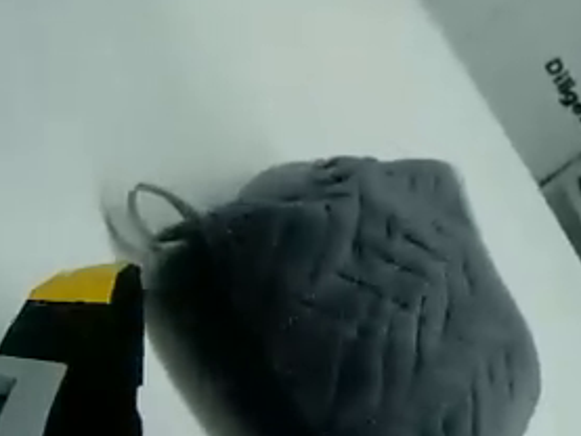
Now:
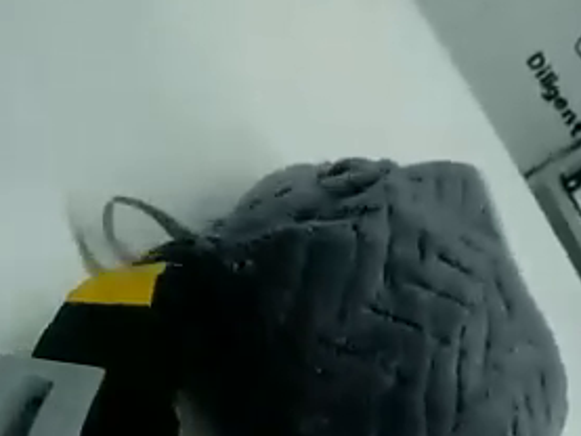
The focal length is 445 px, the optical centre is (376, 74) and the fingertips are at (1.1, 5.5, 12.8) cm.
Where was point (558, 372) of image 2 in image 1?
[528, 349]
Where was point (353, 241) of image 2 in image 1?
[324, 218]
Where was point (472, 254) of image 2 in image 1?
[442, 238]
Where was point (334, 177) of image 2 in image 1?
[323, 170]
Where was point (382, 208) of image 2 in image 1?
[354, 194]
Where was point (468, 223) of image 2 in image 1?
[440, 211]
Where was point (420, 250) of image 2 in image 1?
[387, 230]
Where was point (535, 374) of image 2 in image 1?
[500, 348]
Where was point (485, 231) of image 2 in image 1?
[457, 219]
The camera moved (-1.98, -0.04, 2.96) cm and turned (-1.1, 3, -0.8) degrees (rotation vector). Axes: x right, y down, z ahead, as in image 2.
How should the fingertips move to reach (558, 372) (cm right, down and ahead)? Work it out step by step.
In image 1: (528, 349)
Lens distortion: too large to triangulate
Depth ≈ 15.7 cm
Right of the camera ≈ 8.3 cm
Down from the camera ≈ 13.6 cm
From the fingertips = (right, down, depth) − fingertips = (8.3, 13.6, 15.7) − (1.1, 5.5, 12.8) = (7.2, 8.1, 2.9) cm
Would closing now pinch that exact spot? no
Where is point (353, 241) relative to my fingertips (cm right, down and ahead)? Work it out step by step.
In image 1: (324, 218)
Lens distortion: small
With the camera's turn undone = (324, 218) rotated by (1.1, -3, 0.8) degrees = (299, 209)
Shift in x = 299 − 353 = -54 px
Pixels from centre = 299 − 376 = -77 px
Depth = (focal length × move right − pixels from centre × move ahead) ÷ shift = (445 × (-1.98) − (-77) × 2.96) ÷ (-54) = (-881.1 − (-227.92)) ÷ (-54) = -653.18 ÷ (-54) = 12.1 cm
Right of the camera ≈ -0.7 cm
Down from the camera ≈ 4.8 cm
From the fingertips = (right, down, depth) − fingertips = (-0.7, 4.8, 12.1) − (1.1, 5.5, 12.8) = (-1.8, -0.7, -0.7) cm
Would closing now pinch that exact spot? yes
